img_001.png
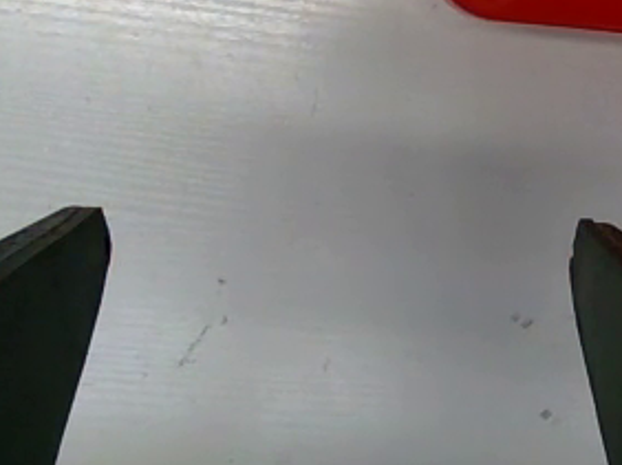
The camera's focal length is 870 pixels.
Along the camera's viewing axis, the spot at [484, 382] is 14 inches out.
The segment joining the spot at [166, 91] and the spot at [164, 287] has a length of 3 inches.
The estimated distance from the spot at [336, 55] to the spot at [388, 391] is 5 inches.
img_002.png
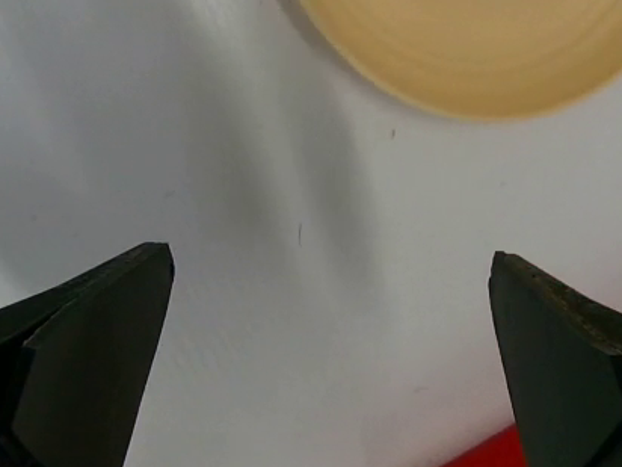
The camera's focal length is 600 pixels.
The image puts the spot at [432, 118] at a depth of 10 inches.
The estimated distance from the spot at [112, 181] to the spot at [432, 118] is 5 inches.
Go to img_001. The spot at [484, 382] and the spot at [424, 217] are 3 inches apart.
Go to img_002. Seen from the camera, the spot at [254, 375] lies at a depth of 11 inches.
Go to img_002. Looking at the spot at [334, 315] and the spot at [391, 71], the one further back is the spot at [334, 315].
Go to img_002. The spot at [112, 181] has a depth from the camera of 9 inches.
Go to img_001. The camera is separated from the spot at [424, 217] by 13 inches.
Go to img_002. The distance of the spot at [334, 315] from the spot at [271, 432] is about 3 inches.
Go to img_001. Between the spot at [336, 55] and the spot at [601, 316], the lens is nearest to the spot at [601, 316].
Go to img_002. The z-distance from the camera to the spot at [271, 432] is 11 inches.
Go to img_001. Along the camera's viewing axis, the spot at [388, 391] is 14 inches out.
